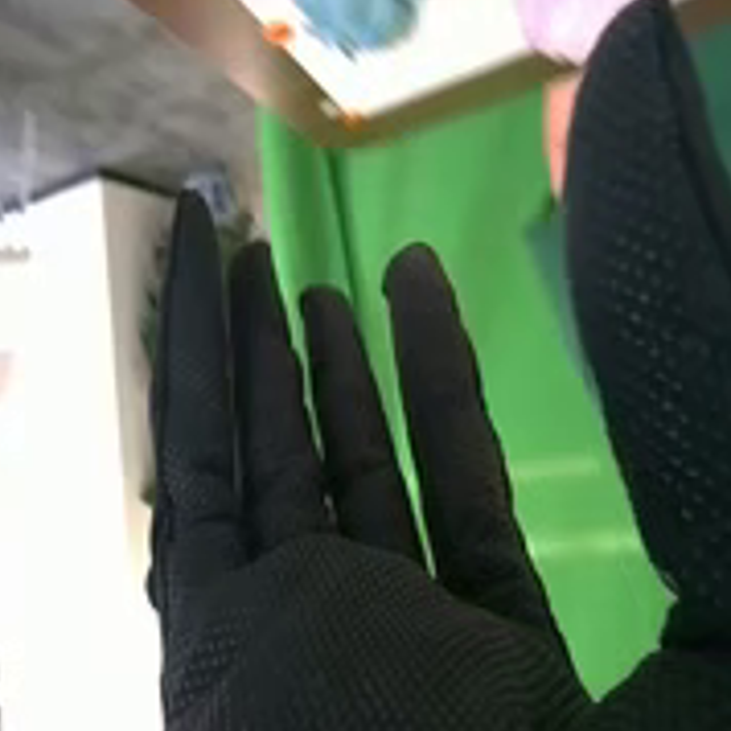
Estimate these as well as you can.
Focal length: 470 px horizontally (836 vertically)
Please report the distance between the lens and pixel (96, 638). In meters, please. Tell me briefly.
About 2.71 metres from the camera.
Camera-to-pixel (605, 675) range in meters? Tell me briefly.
Estimated at 1.18 metres.
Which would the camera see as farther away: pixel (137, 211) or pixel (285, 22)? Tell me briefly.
pixel (137, 211)
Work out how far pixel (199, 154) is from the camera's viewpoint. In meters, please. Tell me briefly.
Somewhere near 2.66 metres.
